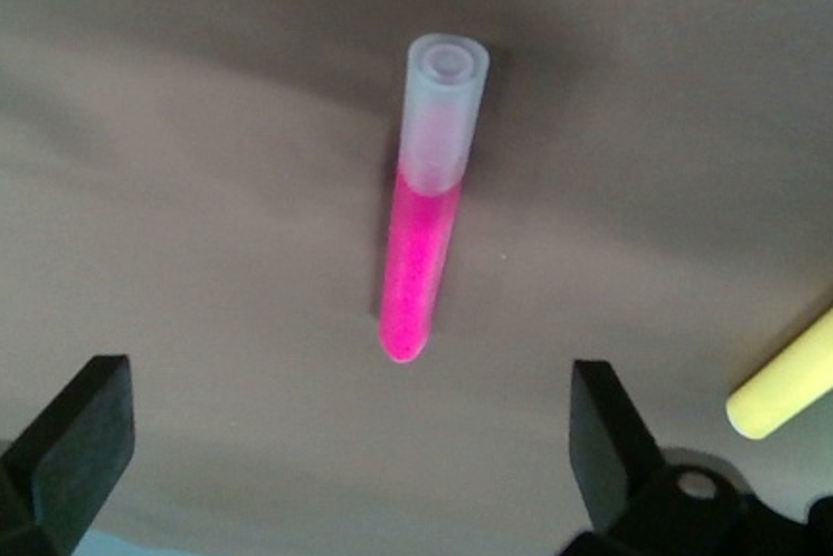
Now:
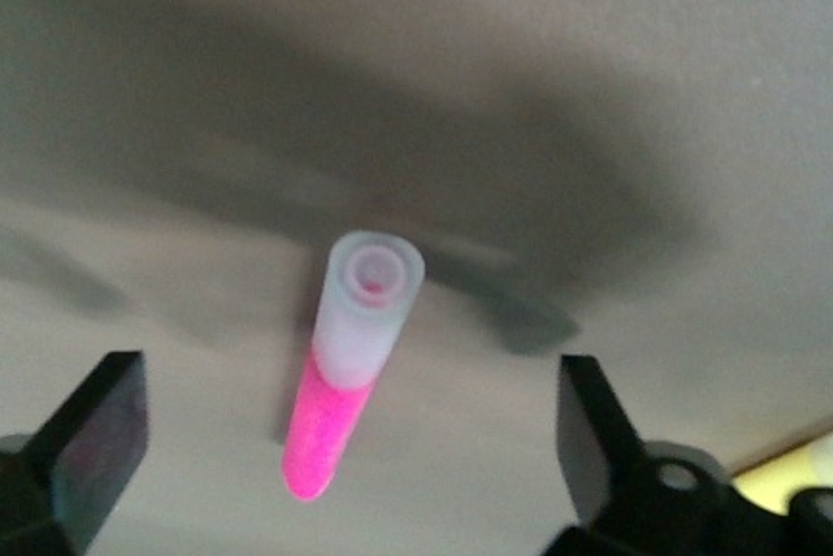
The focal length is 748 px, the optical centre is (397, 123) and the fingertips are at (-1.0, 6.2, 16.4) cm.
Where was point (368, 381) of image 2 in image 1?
[452, 183]
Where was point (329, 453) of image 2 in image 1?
[423, 290]
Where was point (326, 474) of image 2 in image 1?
[422, 325]
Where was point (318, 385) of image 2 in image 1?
[406, 200]
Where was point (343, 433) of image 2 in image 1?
[434, 261]
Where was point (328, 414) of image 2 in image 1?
[417, 232]
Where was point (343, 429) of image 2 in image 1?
[434, 255]
